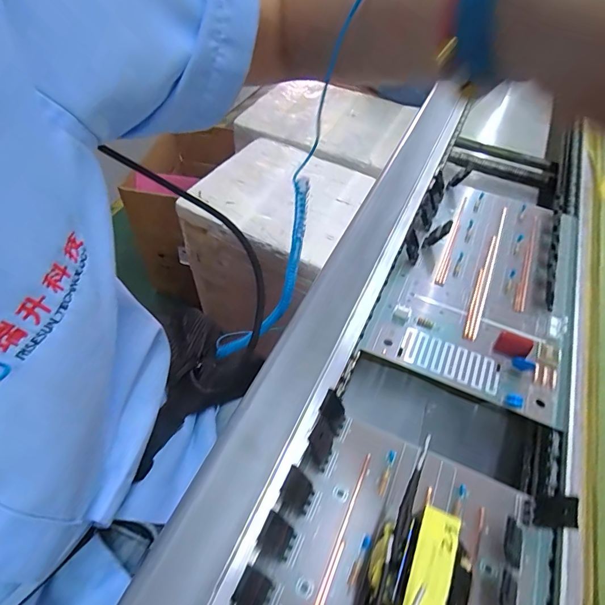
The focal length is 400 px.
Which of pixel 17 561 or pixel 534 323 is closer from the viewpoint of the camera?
pixel 17 561

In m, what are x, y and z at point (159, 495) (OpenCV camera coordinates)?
(-0.114, 0.153, 0.315)

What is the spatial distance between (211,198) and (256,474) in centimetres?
57.7

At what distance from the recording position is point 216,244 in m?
0.751

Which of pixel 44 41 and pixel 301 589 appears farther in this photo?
pixel 301 589

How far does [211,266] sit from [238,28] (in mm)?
628

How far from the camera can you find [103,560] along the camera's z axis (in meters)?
0.280

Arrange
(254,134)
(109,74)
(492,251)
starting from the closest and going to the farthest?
(109,74)
(492,251)
(254,134)

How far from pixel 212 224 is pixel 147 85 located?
521mm

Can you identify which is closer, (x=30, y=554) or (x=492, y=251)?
(x=30, y=554)

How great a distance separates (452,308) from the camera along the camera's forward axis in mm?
299

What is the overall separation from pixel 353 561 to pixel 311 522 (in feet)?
0.087

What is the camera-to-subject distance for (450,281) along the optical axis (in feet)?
1.037

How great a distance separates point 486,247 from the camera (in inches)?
13.42

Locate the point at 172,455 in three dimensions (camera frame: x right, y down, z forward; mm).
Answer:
(-110, 129, 336)

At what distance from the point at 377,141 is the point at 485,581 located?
83.2cm

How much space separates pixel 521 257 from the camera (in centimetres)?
33.5

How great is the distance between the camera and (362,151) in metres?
0.859

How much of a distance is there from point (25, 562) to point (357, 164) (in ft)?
2.605

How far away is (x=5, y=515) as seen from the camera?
0.175 m

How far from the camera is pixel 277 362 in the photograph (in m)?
0.302

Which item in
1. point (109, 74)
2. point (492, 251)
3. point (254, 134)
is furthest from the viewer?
point (254, 134)

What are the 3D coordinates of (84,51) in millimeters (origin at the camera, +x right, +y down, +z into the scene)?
(-94, -108, 171)
